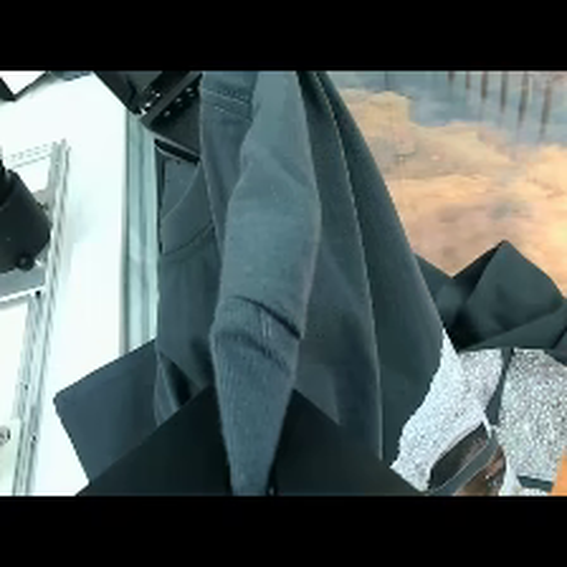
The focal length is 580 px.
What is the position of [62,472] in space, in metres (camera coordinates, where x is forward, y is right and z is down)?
(0.494, -0.157, 0.134)

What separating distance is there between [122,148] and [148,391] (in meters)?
0.414

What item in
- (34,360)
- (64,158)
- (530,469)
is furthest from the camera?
(64,158)

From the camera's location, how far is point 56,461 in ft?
1.648

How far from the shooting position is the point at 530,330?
1.441ft

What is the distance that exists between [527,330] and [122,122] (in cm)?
64.1

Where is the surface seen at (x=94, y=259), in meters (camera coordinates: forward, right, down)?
(0.664, -0.173, -0.063)

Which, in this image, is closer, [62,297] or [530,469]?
[530,469]

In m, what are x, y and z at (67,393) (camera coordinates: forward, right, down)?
(0.550, -0.170, 0.075)

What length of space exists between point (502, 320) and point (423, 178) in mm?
218

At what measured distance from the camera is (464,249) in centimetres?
53.9

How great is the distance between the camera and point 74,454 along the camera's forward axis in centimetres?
50.5

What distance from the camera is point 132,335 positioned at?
57.5 cm

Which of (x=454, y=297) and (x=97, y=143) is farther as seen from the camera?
(x=97, y=143)

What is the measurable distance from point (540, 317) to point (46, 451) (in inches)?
16.66

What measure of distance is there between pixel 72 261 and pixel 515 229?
0.470 metres

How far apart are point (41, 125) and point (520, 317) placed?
76.4 centimetres

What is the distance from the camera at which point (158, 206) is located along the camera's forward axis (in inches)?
27.71

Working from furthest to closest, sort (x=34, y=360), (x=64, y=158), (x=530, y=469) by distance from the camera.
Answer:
(x=64, y=158), (x=34, y=360), (x=530, y=469)

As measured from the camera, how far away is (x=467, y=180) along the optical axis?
60.0 centimetres

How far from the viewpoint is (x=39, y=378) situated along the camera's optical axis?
56.6 cm

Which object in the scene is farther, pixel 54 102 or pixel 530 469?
pixel 54 102

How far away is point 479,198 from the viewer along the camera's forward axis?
57.6 cm
